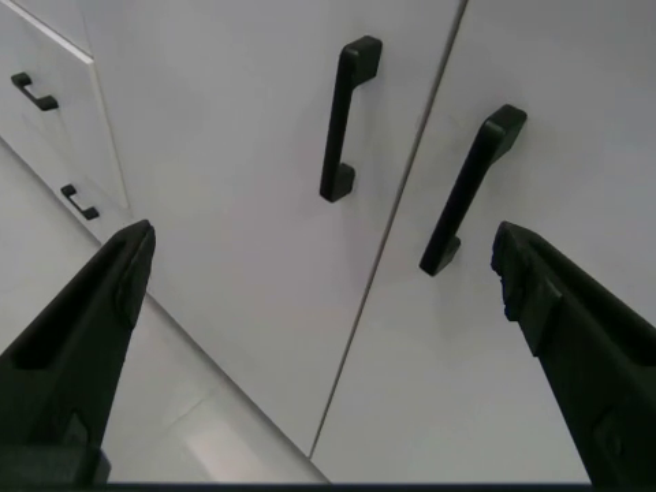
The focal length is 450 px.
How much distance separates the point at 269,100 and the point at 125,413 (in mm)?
651

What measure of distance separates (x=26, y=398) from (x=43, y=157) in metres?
0.922

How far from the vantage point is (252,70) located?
11.53 inches

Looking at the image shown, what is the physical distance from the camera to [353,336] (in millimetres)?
368

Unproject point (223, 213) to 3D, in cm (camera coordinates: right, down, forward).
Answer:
(-10.1, -3.0, 41.9)

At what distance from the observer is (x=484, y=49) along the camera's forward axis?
0.186 m

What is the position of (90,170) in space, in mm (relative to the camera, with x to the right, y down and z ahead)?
(-354, -113, 638)

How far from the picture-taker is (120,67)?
16.67 inches

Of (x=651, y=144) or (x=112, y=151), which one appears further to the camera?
(x=112, y=151)

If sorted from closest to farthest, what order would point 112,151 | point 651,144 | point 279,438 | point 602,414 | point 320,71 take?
point 602,414, point 651,144, point 320,71, point 112,151, point 279,438

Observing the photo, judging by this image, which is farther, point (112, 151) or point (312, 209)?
point (112, 151)

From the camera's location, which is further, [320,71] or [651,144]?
[320,71]

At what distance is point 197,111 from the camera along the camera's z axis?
1.196 feet

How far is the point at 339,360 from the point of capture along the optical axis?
1.303 ft

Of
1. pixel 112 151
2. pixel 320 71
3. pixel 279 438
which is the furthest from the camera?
pixel 279 438

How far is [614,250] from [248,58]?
0.763ft

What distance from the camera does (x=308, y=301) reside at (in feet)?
1.267

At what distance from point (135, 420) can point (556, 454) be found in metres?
0.666

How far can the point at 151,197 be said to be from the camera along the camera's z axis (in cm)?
53.4

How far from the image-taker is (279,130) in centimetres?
30.2

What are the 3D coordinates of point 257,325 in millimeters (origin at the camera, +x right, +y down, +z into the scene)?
(-79, 89, 490)

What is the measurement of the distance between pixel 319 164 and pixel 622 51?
0.172m

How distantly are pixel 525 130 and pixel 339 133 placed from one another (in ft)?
0.303
